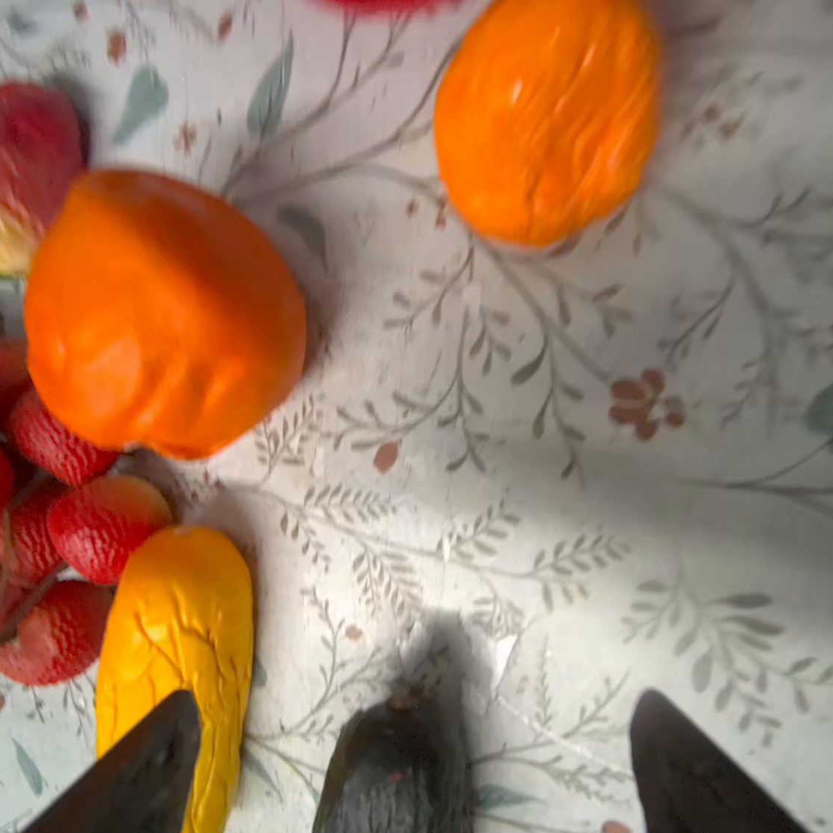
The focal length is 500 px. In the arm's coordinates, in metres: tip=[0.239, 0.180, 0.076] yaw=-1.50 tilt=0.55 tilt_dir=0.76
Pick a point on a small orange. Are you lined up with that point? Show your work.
Small orange: pixel (548, 94)
Going straight down, the gripper lands at: (490, 594)
Gap right in the image: about 0.022 m
Gap up in the image: about 0.114 m
Image right, in the arm's axes = (cos(yaw), sin(yaw)) = (cos(-1.50), sin(-1.50)) = (0.071, -0.997)
Image up, in the arm's axes = (-sin(yaw), cos(yaw)) = (0.997, 0.071)
Move = gap right * image right + gap up * image up = 0.022 * (0.071, -0.997) + 0.114 * (0.997, 0.071) = (0.115, -0.014) m
New position = tip + move = (0.239, 0.180) + (0.115, -0.014) = (0.354, 0.166) m
Length of the move = sqrt(0.115^2 + (-0.014)^2) = 0.116 m
Lined up (within 0.02 m)? 0.116 >= 0.02, so no
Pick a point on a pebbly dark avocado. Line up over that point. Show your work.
Pebbly dark avocado: pixel (394, 808)
Going straight down, the gripper lands at: (490, 594)
Gap right in the image: about -0.015 m
Gap up in the image: about -0.041 m
Image right, in the arm's axes = (cos(yaw), sin(yaw)) = (cos(-1.50), sin(-1.50)) = (0.071, -0.997)
Image up, in the arm's axes = (-sin(yaw), cos(yaw)) = (0.997, 0.071)
Move = gap right * image right + gap up * image up = -0.015 * (0.071, -0.997) + (-0.041) * (0.997, 0.071) = (-0.042, 0.012) m
New position = tip + move = (0.239, 0.180) + (-0.042, 0.012) = (0.197, 0.192) m
Length of the move = sqrt((-0.042)^2 + 0.012^2) = 0.044 m
Lined up to begin with (within 0.02 m)? 0.044 >= 0.02, so no
